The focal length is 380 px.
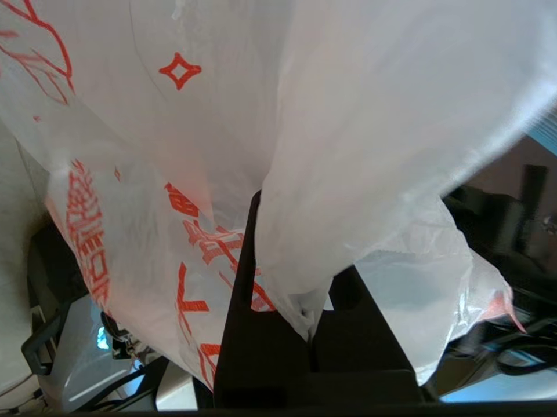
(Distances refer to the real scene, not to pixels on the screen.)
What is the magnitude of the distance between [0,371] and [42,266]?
2.016 feet

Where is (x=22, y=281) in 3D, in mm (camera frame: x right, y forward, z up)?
(-559, 775, -159)

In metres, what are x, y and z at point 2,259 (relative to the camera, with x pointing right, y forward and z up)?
(-0.543, 0.697, -0.100)

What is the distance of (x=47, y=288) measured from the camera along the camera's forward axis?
23.32 inches

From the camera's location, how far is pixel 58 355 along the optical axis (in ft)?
2.082

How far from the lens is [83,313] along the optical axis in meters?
0.566

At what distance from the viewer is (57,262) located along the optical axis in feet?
1.929

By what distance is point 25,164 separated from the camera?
1.924 ft

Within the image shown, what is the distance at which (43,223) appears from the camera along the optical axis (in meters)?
0.700

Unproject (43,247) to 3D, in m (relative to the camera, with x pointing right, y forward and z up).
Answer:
(-0.408, 0.623, -0.068)

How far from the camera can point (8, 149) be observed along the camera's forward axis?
55.0cm

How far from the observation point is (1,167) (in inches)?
22.18

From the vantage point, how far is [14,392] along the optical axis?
108.9 centimetres
